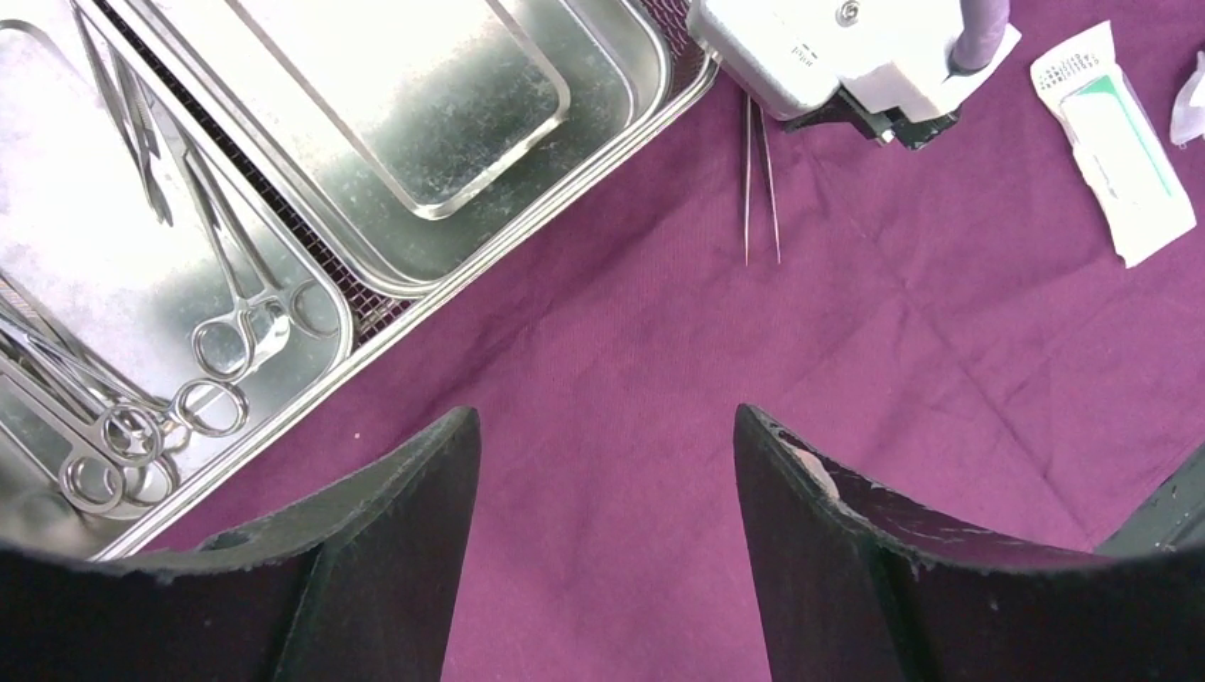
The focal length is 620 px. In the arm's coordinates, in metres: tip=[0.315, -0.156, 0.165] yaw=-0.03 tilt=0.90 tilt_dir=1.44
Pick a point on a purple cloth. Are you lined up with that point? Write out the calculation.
Purple cloth: pixel (951, 340)
Where the gripper would land if lowered straight down: (569, 385)
Offset right in the picture ≈ 0.205 m
Offset up in the picture ≈ 0.021 m
Picture right, in the arm's axes = (cos(yaw), sin(yaw)) = (cos(-0.03), sin(-0.03)) = (1.000, -0.030)
Picture up, in the arm's axes = (-sin(yaw), cos(yaw)) = (0.030, 1.000)
Move = offset right × picture right + offset up × picture up = 0.205 × (1.000, -0.030) + 0.021 × (0.030, 1.000) = (0.206, 0.015) m
New position = tip + move = (0.315, -0.156) + (0.206, 0.015) = (0.521, -0.141) m
Distance to move = √(0.206² + 0.015²) = 0.207 m
Lined up (within 0.02 m)? 0.207 ≥ 0.02, so no
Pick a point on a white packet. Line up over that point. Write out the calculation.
White packet: pixel (1077, 77)
Where the gripper would land if lowered straight down: (569, 385)
Offset right in the picture ≈ 0.278 m
Offset up in the picture ≈ 0.164 m
Picture right, in the arm's axes = (cos(yaw), sin(yaw)) = (cos(-0.03), sin(-0.03)) = (1.000, -0.030)
Picture up, in the arm's axes = (-sin(yaw), cos(yaw)) = (0.030, 1.000)
Move = offset right × picture right + offset up × picture up = 0.278 × (1.000, -0.030) + 0.164 × (0.030, 1.000) = (0.283, 0.156) m
New position = tip + move = (0.315, -0.156) + (0.283, 0.156) = (0.598, 0.000) m
Distance to move = √(0.283² + 0.156²) = 0.323 m
Lined up to begin with (within 0.02 m)? 0.323 ≥ 0.02, so no
